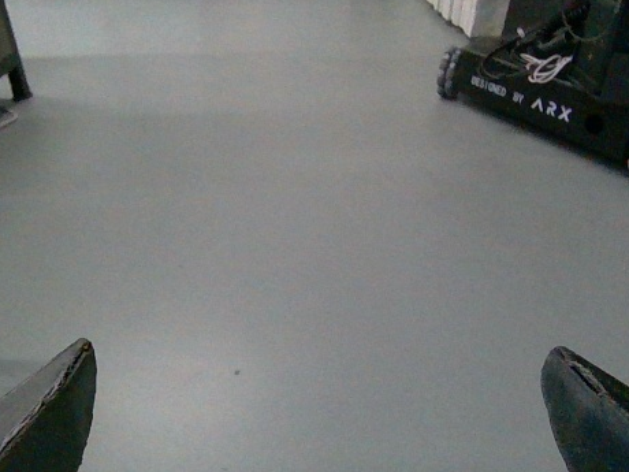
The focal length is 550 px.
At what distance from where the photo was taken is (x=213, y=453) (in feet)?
2.105

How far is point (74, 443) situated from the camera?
0.282ft

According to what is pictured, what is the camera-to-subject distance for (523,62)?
1.404m

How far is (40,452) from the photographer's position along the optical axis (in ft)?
0.248

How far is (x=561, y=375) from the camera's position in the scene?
98 millimetres

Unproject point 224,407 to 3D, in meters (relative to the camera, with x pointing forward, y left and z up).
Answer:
(0.699, 0.117, -0.223)

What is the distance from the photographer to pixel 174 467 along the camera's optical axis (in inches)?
24.57

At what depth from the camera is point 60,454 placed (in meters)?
0.082

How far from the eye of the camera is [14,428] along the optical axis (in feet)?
0.233

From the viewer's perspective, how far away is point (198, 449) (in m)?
0.646
